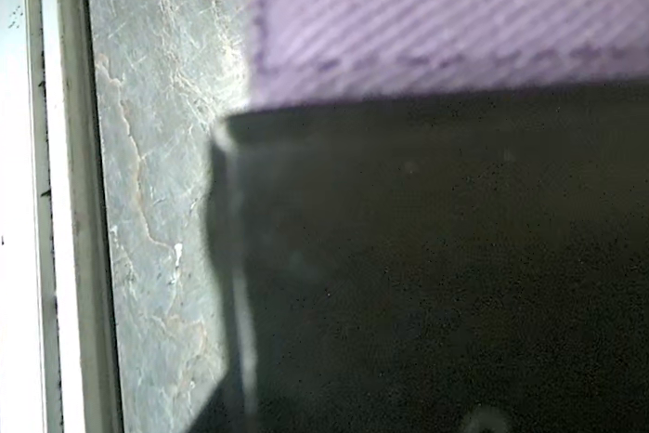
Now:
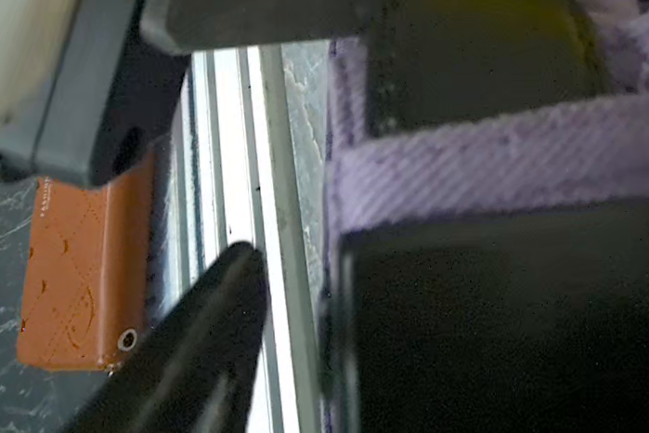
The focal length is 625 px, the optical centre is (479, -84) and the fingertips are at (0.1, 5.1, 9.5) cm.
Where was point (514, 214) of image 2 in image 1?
[507, 87]
